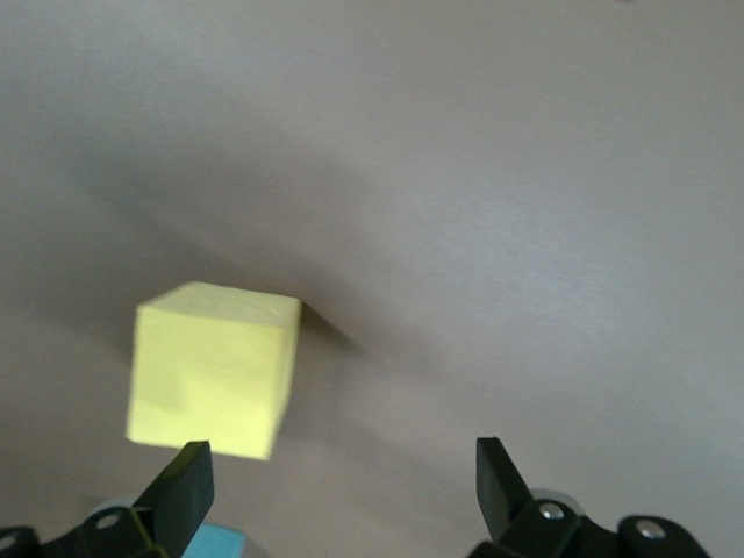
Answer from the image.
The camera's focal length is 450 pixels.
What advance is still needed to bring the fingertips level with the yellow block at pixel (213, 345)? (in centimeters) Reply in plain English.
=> Ignoring sideways offset, the yellow block at pixel (213, 345) is ahead of the fingertips along the gripper's axis by 2.9 centimeters.
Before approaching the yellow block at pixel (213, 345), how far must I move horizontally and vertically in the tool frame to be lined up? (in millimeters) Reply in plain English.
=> The alignment correction needed for the yellow block at pixel (213, 345) in the gripper's own frame is 57 millimeters to the left and 29 millimeters up.
